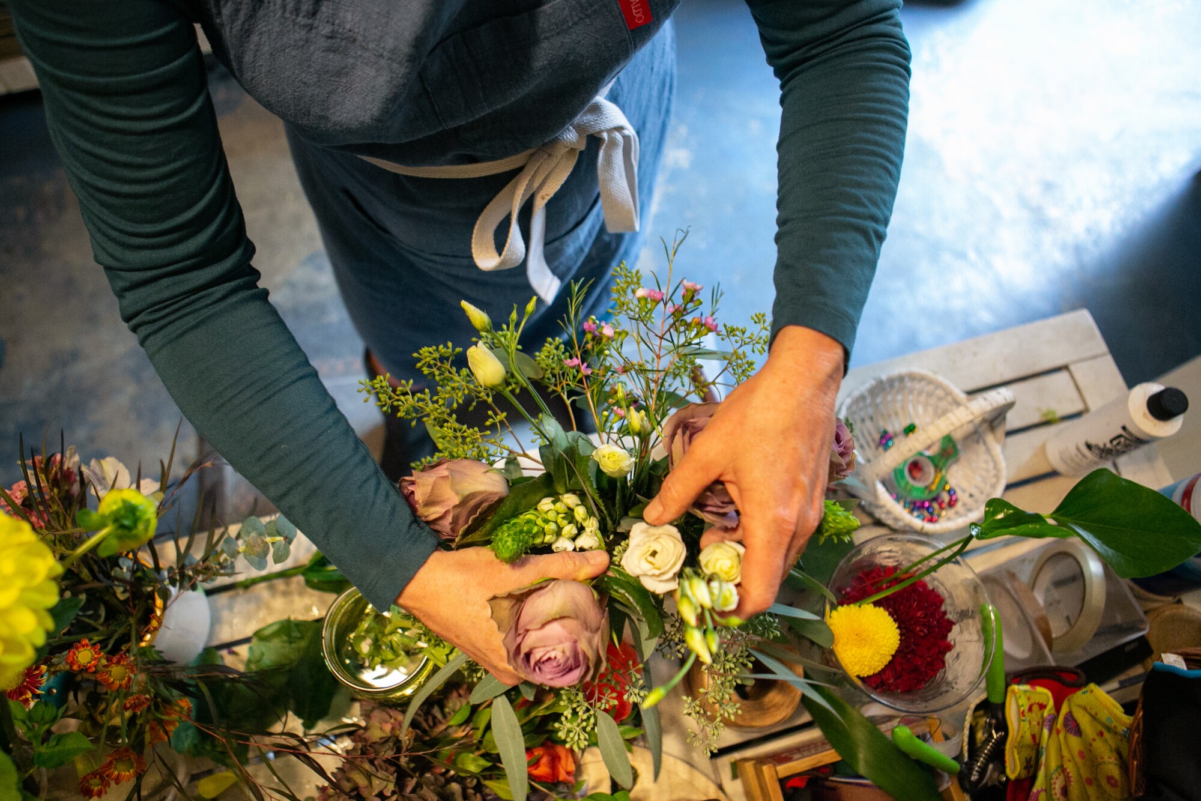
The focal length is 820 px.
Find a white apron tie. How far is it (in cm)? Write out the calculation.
Pixel: (545, 185)
Edges: (471, 235), (636, 146)
Size in the image = sqrt((636 - 471)**2 + (235 - 146)**2) = 187 px
Real size ~ 15.3 cm
Depth = focal length * real size / size in the image = 820 * 15.3 / 187 = 67.1 cm
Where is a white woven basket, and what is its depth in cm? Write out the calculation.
Pixel: (929, 430)
Edges: (838, 414), (1004, 469)
Size in the image = sqrt((1004 - 838)**2 + (469 - 414)**2) = 175 px
Real size ~ 17.9 cm
Depth = focal length * real size / size in the image = 820 * 17.9 / 175 = 83.9 cm
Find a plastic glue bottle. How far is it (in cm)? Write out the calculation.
Pixel: (1117, 429)
Edges: (1047, 460), (1186, 396)
Size in the image = sqrt((1186 - 1047)**2 + (460 - 396)**2) = 153 px
Real size ~ 14.9 cm
Depth = focal length * real size / size in the image = 820 * 14.9 / 153 = 79.9 cm
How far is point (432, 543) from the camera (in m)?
0.528
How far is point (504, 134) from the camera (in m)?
0.575
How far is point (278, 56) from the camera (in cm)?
47.9
